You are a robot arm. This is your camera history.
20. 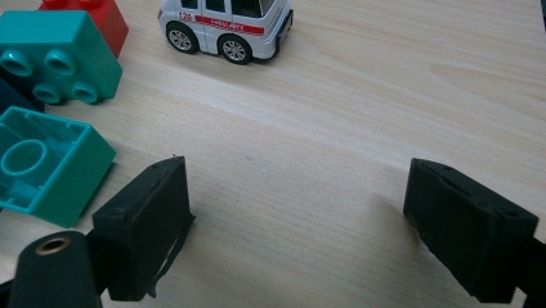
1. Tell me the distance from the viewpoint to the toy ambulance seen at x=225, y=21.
123 mm
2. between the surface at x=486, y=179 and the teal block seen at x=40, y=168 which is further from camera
The surface at x=486, y=179
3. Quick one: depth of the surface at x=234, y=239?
98 mm
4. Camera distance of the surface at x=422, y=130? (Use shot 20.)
122 mm
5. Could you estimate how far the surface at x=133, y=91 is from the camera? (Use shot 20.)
131 mm
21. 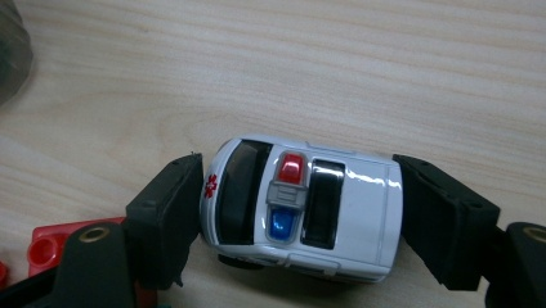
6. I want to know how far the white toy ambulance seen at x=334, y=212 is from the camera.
67 mm
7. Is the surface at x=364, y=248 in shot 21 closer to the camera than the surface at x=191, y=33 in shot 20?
Yes
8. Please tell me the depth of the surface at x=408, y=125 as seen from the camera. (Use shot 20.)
123 mm
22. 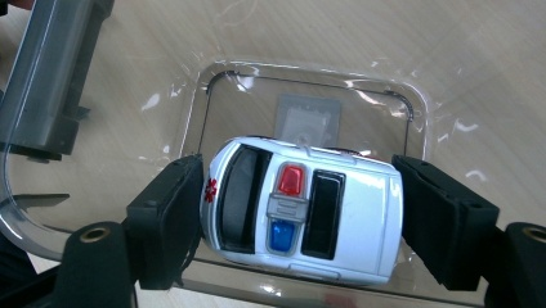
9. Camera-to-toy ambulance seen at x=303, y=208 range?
73 mm
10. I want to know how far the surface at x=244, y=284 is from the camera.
211 mm
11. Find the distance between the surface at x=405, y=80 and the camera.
234 mm
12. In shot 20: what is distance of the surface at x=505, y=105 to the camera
129 mm
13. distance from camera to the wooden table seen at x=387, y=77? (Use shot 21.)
118 mm
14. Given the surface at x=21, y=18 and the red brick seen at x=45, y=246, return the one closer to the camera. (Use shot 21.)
The red brick seen at x=45, y=246
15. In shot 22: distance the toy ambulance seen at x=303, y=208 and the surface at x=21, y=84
131 mm
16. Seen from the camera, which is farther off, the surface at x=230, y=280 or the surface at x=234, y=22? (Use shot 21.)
The surface at x=234, y=22
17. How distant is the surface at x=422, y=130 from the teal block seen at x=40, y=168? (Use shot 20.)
144 mm
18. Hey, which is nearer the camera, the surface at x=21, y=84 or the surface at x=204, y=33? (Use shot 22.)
The surface at x=21, y=84
